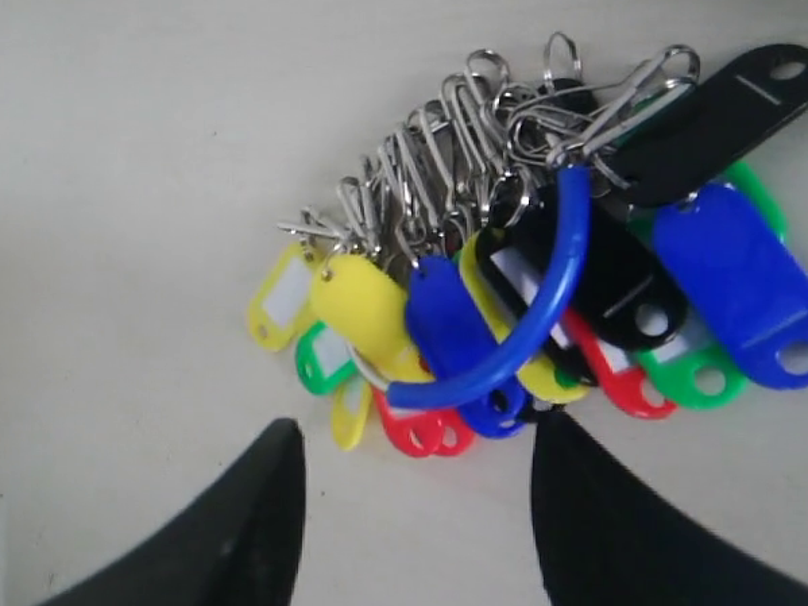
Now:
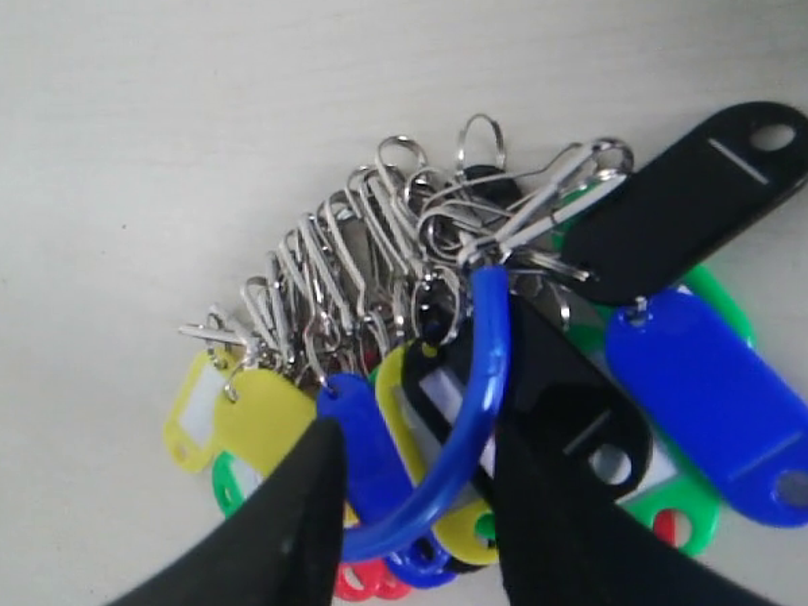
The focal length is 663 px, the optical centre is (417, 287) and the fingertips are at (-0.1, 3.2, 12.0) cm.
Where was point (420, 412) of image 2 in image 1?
[493, 284]
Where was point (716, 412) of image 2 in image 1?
[741, 291]
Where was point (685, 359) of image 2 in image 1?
[722, 245]
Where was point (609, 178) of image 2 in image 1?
[673, 87]
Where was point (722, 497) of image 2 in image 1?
[734, 363]
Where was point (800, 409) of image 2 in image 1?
out of view
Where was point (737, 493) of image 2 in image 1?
[746, 360]
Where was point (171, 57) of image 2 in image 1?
out of view
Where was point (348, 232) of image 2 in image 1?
[438, 141]
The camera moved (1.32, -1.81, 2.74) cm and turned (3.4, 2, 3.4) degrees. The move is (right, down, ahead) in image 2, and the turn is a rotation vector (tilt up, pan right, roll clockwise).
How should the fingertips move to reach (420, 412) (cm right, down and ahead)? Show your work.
In image 1: (493, 284)
Lens distortion: small
With the camera's turn undone = (493, 284) rotated by (-3.4, -2, -3.4) degrees = (471, 319)
Parallax in y = 319 − 412 = -93 px
Pixels from centre = 319 − 287 = 32 px
Depth = (focal length × move down − pixels from centre × move ahead) / parallax = (663 × (-1.81) − 32 × 2.74) / (-93) = (-1200.03 − 87.68) / (-93) = -1287.71 / (-93) = 13.8 cm
Right of the camera = (x − centre x) × depth / focal length = (420 − 417) × 13.8 / 663 = 0.1 cm
Down from the camera = (y − centre y) × depth / focal length = (412 − 287) × 13.8 / 663 = 2.6 cm
Offset = (right, down, depth) − fingertips = (0.1, 2.6, 13.8) − (-0.1, 3.2, 12.0) = (0.2, -0.6, 1.8) cm
Between the fingers? no
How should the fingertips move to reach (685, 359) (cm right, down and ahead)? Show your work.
In image 1: (722, 245)
Lens distortion: small
With the camera's turn undone = (722, 245) rotated by (-3.4, -2, -3.4) degrees = (692, 268)
Parallax in y = 268 − 359 = -91 px
Pixels from centre = 268 − 287 = -19 px
Depth = (focal length × move down − pixels from centre × move ahead) / parallax = (663 × (-1.81) − (-19) × 2.74) / (-91) = (-1200.03 − (-52.06)) / (-91) = -1147.97 / (-91) = 12.6 cm
Right of the camera = (x − centre x) × depth / focal length = (685 − 417) × 12.6 / 663 = 5.1 cm
Down from the camera = (y − centre y) × depth / focal length = (359 − 287) × 12.6 / 663 = 1.4 cm
Offset = (right, down, depth) − fingertips = (5.1, 1.4, 12.6) − (-0.1, 3.2, 12.0) = (5.2, -1.8, 0.6) cm
Between the fingers? no
